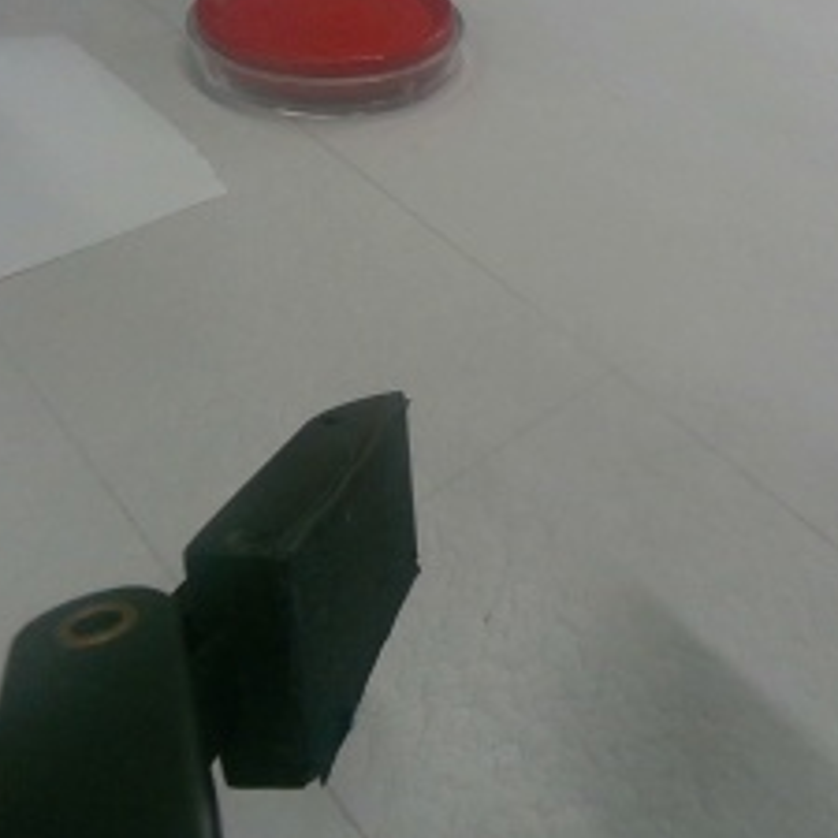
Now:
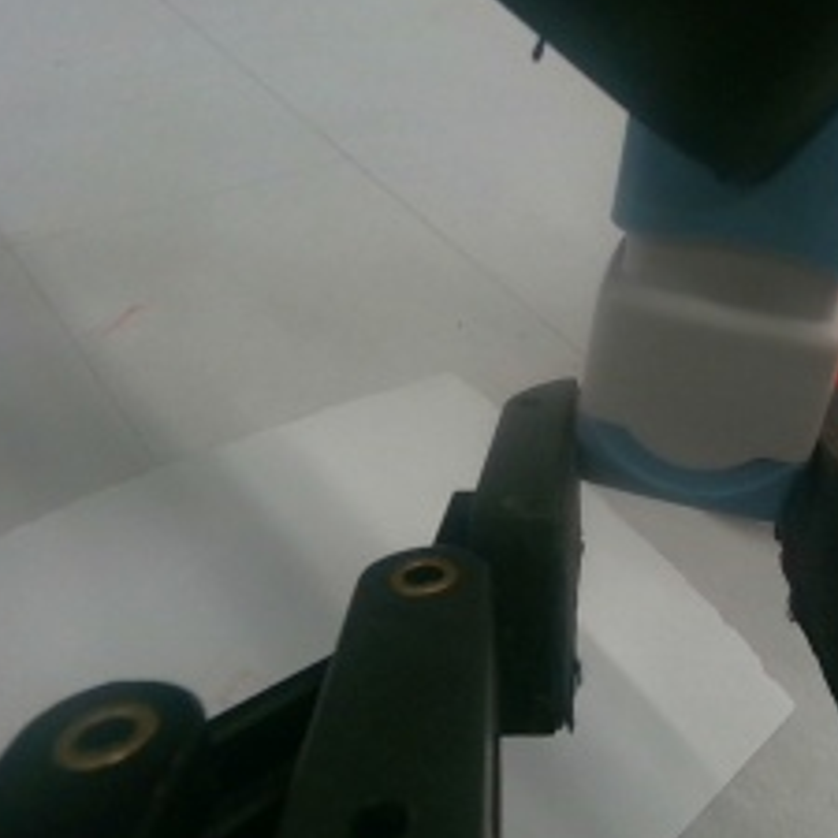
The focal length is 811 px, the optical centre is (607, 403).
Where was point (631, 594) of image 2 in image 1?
[135, 140]
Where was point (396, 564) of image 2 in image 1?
on the gripper
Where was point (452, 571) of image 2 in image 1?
on the gripper
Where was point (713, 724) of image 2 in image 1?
[158, 196]
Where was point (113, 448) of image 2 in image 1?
out of view
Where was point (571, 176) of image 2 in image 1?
out of view
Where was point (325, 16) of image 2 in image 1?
out of view
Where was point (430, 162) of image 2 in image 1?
out of view
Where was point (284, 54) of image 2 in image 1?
out of view
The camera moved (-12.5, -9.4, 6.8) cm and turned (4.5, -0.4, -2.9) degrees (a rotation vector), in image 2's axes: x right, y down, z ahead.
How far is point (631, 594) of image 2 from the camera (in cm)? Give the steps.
Match in image 1: (135, 140)
Lens distortion: small
Without the rotation = (135, 140) rotated by (-4.5, 0.4, 2.9) degrees = (165, 187)
Shift in x = 165 - 631 = -466 px
Pixels from centre = 165 - 607 = -442 px
Depth = (focal length · move right - pixels from centre · move ahead) / shift = (811 · (-12.5) - (-442) · 6.8) / (-466) = (-10137.5 - (-3005.6)) / (-466) = -7131.9 / (-466) = 15.3 cm
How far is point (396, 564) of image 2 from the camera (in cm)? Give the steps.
Match in image 1: it moves with the camera, so can't triangulate
Depth ≈ 7.2 cm
